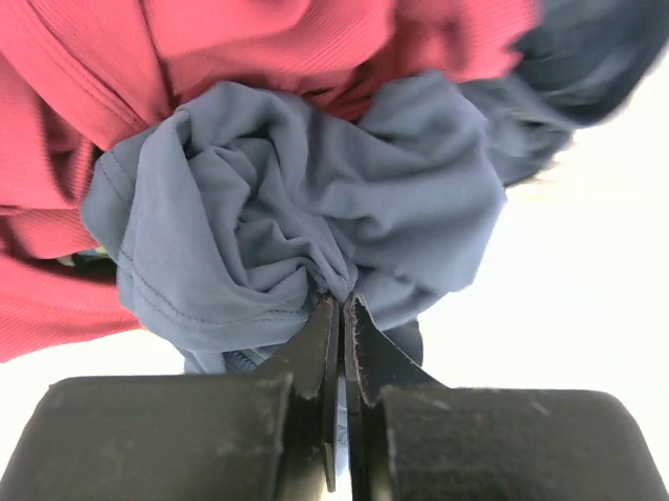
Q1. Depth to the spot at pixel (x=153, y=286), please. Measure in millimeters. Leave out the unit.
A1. 136

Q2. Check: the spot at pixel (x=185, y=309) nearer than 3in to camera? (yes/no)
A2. no

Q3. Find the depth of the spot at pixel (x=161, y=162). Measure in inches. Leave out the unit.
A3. 5.2

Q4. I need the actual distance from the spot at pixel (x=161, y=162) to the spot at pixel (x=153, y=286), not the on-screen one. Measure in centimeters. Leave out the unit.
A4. 4.1

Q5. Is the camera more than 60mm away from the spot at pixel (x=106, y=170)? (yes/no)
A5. yes

